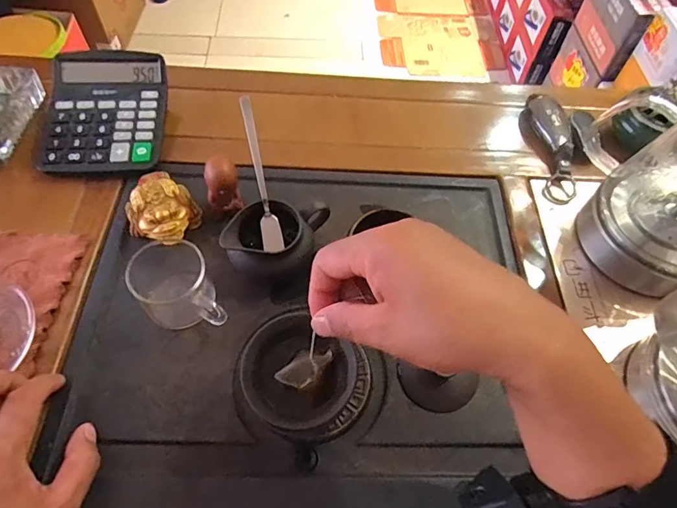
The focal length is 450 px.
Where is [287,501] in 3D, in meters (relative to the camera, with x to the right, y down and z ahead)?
(-0.038, 0.182, 0.332)

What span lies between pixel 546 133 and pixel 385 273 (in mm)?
384

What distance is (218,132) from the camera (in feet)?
1.662

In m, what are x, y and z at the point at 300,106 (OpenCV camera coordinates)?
(-0.045, -0.174, 0.530)

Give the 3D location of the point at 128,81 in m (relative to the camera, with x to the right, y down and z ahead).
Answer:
(-0.231, -0.190, 0.501)

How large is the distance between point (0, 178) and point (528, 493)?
1.814 ft

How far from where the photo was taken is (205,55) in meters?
1.630

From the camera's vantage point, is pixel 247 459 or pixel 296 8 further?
pixel 296 8

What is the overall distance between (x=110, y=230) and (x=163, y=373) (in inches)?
5.99

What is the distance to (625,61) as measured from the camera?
1.043 m

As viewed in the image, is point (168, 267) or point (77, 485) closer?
point (77, 485)

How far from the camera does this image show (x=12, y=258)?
16.20 inches

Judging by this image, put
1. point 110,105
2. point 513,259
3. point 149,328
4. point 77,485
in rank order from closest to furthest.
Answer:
point 77,485 < point 149,328 < point 513,259 < point 110,105

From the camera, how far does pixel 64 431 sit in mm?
346

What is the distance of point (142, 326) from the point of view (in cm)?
39.3

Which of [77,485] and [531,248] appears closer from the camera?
[77,485]

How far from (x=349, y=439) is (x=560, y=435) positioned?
180mm

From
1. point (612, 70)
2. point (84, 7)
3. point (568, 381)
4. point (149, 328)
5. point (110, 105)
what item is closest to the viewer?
point (568, 381)

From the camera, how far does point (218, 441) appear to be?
35.4 centimetres

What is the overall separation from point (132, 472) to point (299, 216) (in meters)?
0.240

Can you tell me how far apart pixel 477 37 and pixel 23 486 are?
184.0cm

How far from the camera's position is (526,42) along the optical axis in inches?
57.80

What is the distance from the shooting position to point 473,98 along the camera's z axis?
53.4cm
